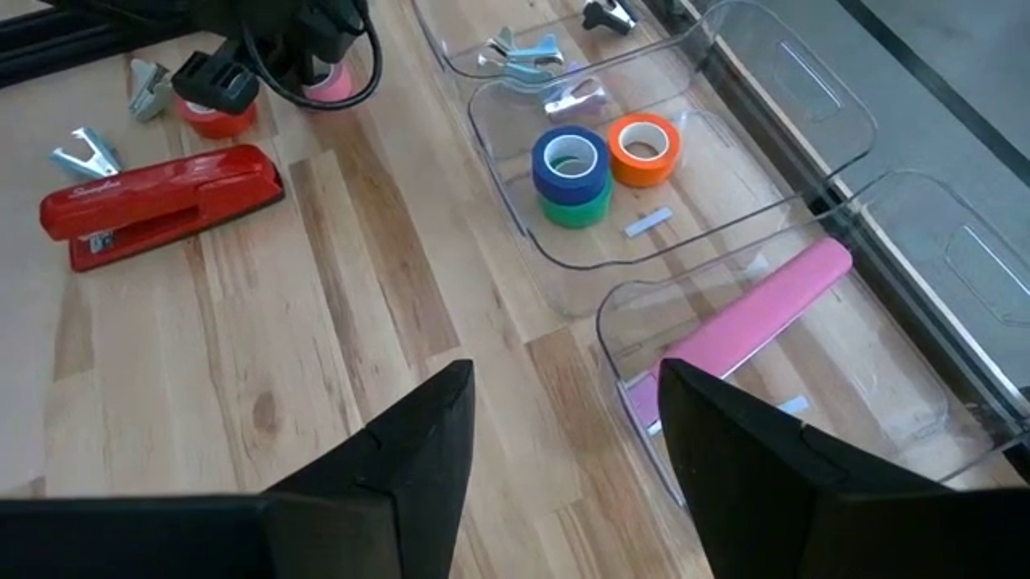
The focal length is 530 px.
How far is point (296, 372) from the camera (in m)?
0.401
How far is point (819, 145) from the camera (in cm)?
43.2
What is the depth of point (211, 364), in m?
0.405
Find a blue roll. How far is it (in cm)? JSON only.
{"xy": [570, 150], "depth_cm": 43.0}
